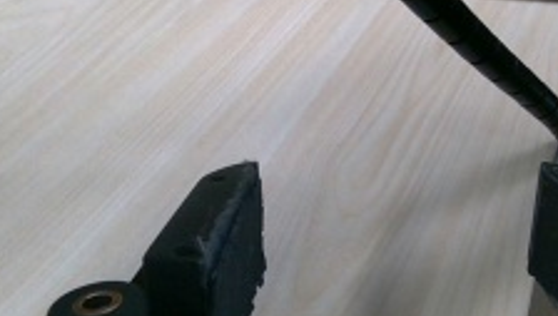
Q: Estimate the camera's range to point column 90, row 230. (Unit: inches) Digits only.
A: 7.4
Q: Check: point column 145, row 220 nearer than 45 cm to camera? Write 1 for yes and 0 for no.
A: 1
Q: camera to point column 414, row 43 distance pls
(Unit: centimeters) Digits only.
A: 26.6
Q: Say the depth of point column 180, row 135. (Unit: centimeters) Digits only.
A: 21.8
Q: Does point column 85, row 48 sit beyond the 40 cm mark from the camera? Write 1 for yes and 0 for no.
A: 0
